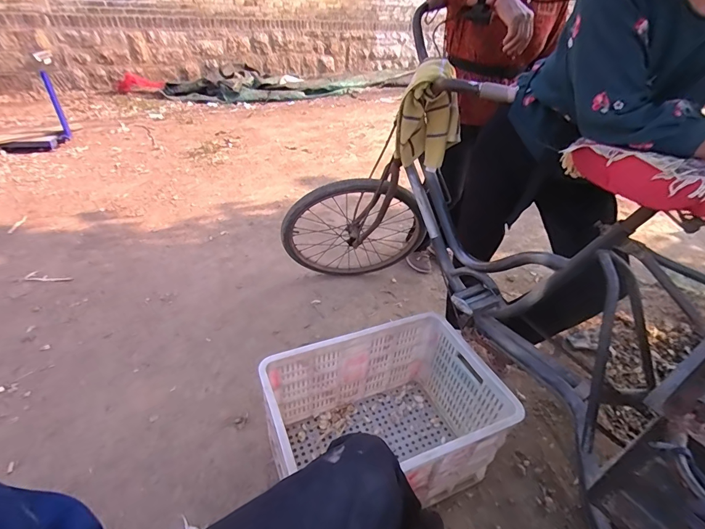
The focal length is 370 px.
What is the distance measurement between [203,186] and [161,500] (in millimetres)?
1965

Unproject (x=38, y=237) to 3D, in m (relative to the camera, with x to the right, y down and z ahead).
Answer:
(-1.471, -0.125, 1.650)

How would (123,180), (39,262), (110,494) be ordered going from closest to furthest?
(110,494), (39,262), (123,180)

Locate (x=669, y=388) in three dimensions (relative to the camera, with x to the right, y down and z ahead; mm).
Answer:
(387, 152, 465)

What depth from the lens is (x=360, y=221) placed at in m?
1.460

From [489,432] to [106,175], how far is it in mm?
2643

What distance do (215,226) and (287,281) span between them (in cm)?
67.3

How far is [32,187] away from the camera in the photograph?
2.082 m

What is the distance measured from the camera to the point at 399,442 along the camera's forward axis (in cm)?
102.0

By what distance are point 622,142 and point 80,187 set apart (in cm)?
263.2

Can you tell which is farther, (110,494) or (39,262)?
(39,262)

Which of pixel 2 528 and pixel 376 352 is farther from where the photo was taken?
pixel 376 352

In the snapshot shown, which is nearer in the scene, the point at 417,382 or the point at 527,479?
the point at 527,479

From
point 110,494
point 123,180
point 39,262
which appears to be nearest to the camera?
point 110,494

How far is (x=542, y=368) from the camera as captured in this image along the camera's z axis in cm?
93.3

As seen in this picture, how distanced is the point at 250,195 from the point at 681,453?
228.3 centimetres

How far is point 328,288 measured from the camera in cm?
157.3

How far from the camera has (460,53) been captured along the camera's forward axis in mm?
1305

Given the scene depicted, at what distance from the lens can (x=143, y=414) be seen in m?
1.035

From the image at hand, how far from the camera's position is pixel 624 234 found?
714 millimetres

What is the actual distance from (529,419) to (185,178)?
2.371 metres

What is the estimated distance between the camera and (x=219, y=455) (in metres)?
0.961

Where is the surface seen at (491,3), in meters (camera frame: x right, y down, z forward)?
(0.355, -0.671, 0.986)
